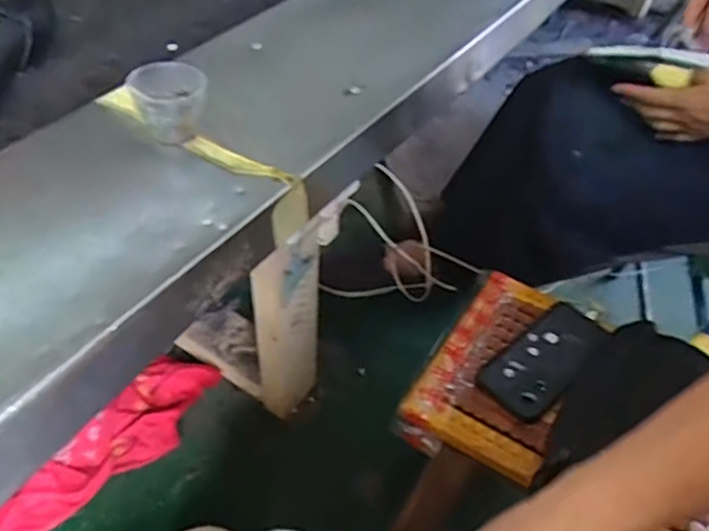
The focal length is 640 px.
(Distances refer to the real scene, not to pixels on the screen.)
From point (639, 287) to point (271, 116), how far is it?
1049 millimetres

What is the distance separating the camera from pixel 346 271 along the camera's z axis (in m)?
1.390

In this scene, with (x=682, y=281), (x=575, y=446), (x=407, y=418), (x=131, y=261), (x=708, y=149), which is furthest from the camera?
(x=682, y=281)

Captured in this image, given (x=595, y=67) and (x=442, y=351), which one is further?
(x=595, y=67)

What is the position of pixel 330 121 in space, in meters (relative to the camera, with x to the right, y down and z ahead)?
(-0.025, -0.153, 0.677)

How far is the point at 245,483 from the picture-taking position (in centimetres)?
111.2

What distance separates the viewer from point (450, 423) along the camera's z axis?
674 mm

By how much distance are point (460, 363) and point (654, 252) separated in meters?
0.434

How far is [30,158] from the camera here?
0.542 metres

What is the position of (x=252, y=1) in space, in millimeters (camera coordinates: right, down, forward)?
(-134, -347, 837)

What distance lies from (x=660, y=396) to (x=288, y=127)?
0.507 m

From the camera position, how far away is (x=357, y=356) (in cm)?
136.3

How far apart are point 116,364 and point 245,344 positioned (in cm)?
76.6

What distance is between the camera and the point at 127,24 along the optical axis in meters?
0.791

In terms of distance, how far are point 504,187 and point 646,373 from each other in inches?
18.45

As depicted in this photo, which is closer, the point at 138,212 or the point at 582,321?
the point at 138,212

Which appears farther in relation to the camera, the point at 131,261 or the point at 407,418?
the point at 407,418

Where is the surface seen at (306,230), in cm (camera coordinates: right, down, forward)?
(-6.5, -4.8, 86.9)

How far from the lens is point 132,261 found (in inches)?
18.47

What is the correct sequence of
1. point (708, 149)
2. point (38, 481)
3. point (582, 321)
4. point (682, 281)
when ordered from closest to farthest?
point (582, 321) → point (708, 149) → point (38, 481) → point (682, 281)

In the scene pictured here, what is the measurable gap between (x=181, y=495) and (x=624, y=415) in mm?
759

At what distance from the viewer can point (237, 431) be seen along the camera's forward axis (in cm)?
114.8

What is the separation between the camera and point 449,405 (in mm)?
687
